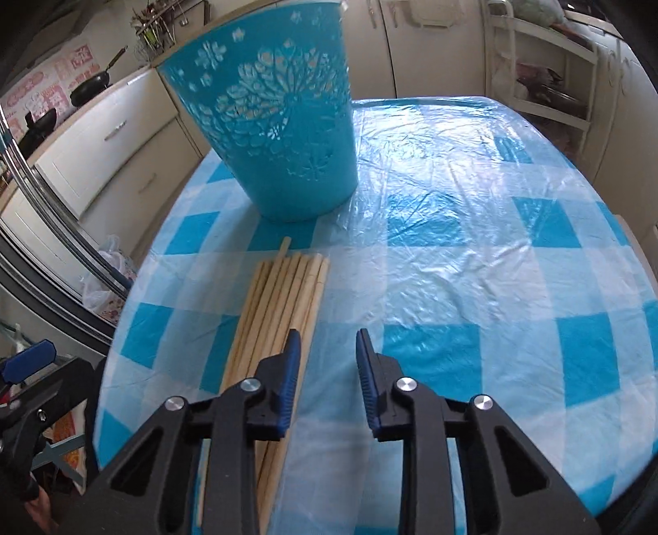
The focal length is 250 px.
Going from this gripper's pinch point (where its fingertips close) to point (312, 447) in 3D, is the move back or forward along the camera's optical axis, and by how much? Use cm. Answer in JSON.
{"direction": "back", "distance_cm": 2.3}

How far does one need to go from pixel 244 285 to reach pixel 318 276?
0.06m

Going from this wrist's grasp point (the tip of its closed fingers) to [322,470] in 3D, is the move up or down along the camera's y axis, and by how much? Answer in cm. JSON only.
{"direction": "down", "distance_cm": 5.9}

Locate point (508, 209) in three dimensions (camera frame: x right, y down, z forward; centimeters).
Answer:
(14.3, -5.3, 15.8)

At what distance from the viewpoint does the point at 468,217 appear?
6.46 inches

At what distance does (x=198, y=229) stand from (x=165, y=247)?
0.152 ft

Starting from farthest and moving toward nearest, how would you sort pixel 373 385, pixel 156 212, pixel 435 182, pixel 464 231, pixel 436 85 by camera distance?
pixel 156 212, pixel 436 85, pixel 435 182, pixel 464 231, pixel 373 385

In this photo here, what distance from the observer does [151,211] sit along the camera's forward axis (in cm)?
98.2

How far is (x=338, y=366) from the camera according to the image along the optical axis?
129 millimetres

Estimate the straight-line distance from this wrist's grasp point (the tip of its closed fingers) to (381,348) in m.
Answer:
0.03

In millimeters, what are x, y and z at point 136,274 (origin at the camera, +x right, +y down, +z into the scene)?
(-673, -6, 697)

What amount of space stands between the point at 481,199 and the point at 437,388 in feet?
0.49

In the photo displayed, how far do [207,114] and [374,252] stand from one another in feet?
0.46

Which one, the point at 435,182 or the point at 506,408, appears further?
the point at 435,182

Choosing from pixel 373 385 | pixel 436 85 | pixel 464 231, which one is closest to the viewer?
pixel 373 385

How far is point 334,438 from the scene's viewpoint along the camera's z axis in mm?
107

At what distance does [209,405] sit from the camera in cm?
7.2

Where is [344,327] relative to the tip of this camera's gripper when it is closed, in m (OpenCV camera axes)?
(0.008, -0.007, 0.013)

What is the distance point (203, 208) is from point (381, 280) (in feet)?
0.70

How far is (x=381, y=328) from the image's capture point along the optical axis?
0.449 ft

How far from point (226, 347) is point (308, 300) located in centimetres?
6.3

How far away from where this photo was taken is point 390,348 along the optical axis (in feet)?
0.42

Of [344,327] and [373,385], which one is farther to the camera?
[344,327]

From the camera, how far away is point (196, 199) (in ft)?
0.87

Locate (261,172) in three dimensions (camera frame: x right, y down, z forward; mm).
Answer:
(-45, -70, 157)

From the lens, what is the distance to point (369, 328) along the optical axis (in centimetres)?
13.8

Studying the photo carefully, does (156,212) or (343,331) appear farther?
(156,212)
